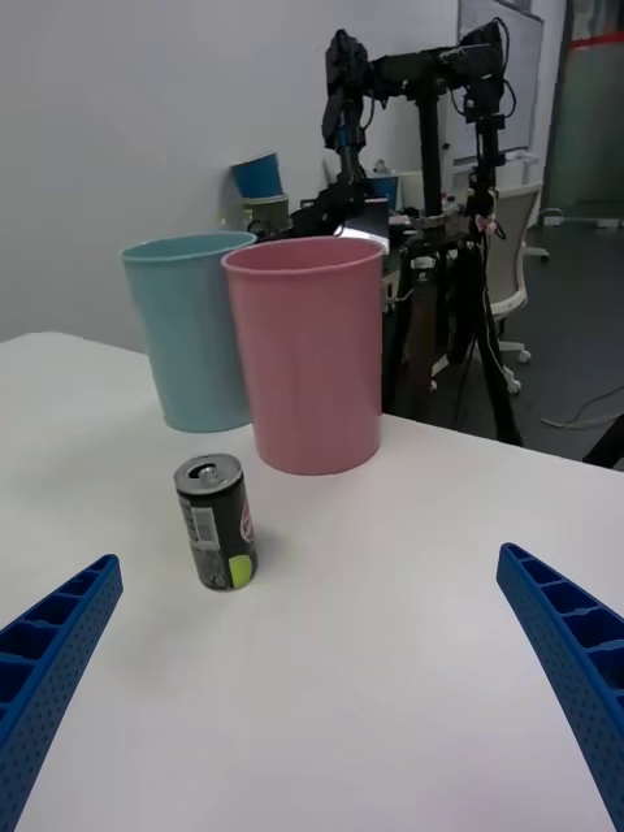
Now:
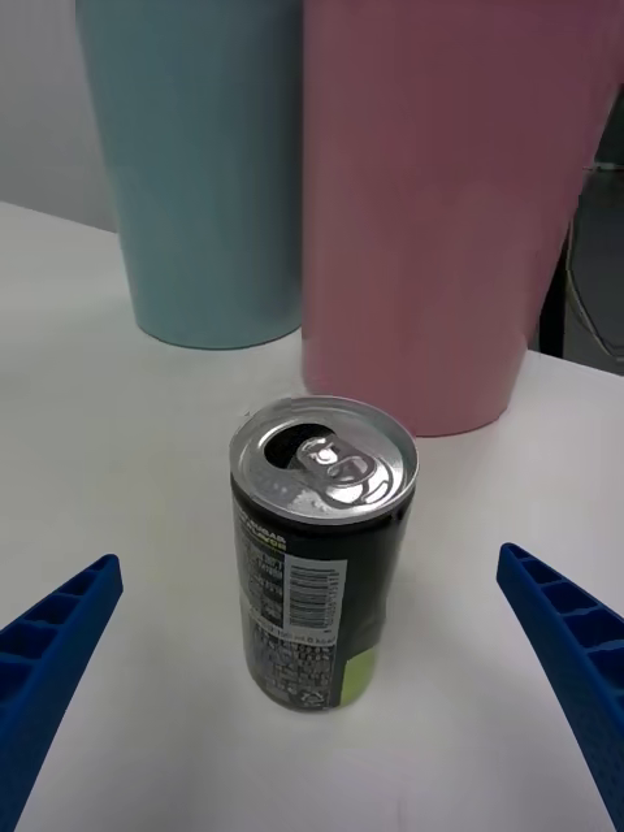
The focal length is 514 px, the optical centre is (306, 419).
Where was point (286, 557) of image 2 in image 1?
[191, 508]
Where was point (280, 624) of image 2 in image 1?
[197, 540]
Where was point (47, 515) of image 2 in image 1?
[111, 522]
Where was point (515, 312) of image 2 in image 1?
[347, 403]
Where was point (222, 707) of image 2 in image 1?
[185, 591]
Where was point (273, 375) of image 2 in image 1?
[238, 445]
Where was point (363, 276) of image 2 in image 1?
[264, 392]
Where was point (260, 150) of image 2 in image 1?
[219, 324]
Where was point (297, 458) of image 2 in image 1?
[198, 474]
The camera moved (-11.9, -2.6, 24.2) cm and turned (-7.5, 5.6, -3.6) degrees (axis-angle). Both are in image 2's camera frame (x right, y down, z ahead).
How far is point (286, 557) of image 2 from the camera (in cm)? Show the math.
Match in image 1: (191, 508)
Lens distortion: small
With the camera's turn undone = (191, 508) rotated by (7.5, -5.6, 3.6) degrees = (135, 432)
Parallax in x = 135 - 286 = -151 px
Pixels from centre = 135 - 306 = -171 px
Depth = (focal length · move right - pixels from centre · move ahead) / parallax = (514 · (-11.9) - (-171) · 24.2) / (-151) = (-6116.6 - (-4138.2)) / (-151) = -1978.4 / (-151) = 13.1 cm
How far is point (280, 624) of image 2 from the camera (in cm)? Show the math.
Match in image 1: (197, 540)
Lens distortion: small
With the camera's turn undone = (197, 540) rotated by (7.5, -5.6, 3.6) degrees = (141, 464)
Parallax in y = 464 - 624 = -160 px
Pixels from centre = 464 - 419 = 45 px
Depth = (focal length · move down - pixels from centre · move ahead) / parallax = (514 · (-2.6) - 45 · 24.2) / (-160) = (-1336.4 - 1089) / (-160) = -2425.4 / (-160) = 15.2 cm
